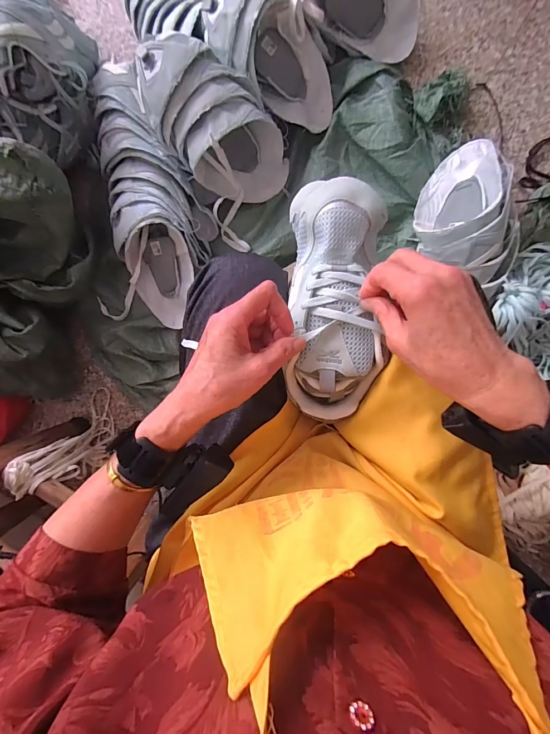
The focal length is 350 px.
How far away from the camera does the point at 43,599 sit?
0.832 feet

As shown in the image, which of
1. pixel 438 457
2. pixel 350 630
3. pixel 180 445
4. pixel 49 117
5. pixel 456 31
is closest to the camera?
pixel 350 630

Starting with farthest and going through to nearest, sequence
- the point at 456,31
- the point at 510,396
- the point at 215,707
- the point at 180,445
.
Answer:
the point at 456,31, the point at 180,445, the point at 510,396, the point at 215,707

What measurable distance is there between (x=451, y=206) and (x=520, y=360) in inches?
22.05

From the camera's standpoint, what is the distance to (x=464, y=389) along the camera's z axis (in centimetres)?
25.3

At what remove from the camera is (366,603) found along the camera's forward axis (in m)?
0.214

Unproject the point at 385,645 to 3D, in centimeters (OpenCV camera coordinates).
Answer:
(6.4, 16.1, 19.9)

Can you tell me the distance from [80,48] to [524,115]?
86.8 cm

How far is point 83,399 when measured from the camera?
843mm

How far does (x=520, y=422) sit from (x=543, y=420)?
13 millimetres

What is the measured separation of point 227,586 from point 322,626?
0.065 metres

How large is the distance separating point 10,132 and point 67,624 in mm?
751

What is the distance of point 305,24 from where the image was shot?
0.637 meters

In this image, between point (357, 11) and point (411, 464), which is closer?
point (411, 464)

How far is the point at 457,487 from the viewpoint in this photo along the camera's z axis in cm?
34.4

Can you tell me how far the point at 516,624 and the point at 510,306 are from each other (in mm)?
531

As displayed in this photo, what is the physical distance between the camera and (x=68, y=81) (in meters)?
0.607

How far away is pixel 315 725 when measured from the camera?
165 millimetres

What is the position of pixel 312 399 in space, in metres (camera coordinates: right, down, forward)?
(0.041, 0.035, 0.381)

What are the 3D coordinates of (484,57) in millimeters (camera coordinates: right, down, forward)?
(428, -633, 706)

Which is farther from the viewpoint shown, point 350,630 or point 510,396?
point 510,396

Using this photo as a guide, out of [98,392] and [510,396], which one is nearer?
[510,396]

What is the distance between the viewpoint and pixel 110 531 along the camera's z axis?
286mm
